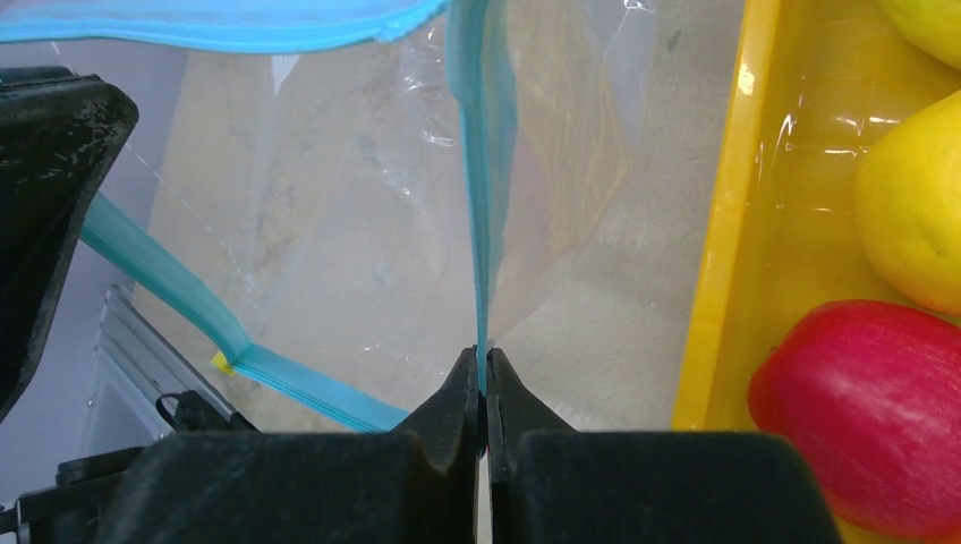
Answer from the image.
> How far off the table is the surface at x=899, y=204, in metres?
Its height is 0.065 m.
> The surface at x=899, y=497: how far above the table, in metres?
Its height is 0.076 m.
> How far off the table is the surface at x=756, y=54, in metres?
It's 0.064 m up.
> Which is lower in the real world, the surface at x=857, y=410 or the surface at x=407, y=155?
It's the surface at x=407, y=155.
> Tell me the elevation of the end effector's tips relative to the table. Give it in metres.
I'd estimate 0.135 m.
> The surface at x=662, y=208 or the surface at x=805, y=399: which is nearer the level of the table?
The surface at x=662, y=208 is lower.
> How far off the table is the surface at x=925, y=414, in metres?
Its height is 0.078 m.
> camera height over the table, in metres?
The camera is at 0.262 m.
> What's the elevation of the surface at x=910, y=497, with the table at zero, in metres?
Its height is 0.077 m.
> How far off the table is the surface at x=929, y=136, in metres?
Its height is 0.068 m.
